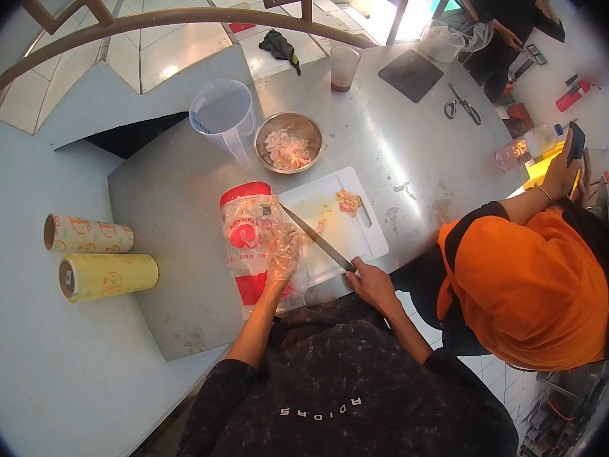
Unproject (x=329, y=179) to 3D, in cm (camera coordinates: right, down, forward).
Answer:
(6.7, -13.0, 60.3)

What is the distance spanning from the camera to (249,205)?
550mm

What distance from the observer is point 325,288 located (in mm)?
578

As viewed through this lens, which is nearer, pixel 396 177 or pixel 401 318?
pixel 401 318

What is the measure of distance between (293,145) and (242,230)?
0.251 m

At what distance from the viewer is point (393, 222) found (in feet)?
1.946

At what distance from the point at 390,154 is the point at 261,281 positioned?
494 mm

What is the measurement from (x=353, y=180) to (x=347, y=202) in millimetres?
65

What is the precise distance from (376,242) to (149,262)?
2.067ft

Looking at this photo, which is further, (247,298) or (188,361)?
(188,361)

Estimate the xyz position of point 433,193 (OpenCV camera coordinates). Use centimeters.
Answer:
(37.2, -10.0, 59.4)

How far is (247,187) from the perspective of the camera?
586mm

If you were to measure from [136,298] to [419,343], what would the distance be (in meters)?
0.797

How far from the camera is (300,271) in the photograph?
48.1 centimetres

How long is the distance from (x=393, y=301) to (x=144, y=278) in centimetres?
62.4

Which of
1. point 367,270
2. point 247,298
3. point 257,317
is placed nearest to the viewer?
point 257,317

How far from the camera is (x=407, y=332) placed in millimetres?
398

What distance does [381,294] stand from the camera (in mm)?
452

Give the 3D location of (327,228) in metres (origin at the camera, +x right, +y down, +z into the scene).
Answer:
(0.058, -0.001, 0.578)

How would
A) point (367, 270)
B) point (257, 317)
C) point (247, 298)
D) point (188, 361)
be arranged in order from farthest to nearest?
1. point (188, 361)
2. point (247, 298)
3. point (367, 270)
4. point (257, 317)

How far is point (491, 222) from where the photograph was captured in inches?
10.72

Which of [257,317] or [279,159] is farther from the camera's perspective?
[279,159]

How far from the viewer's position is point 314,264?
0.577 meters
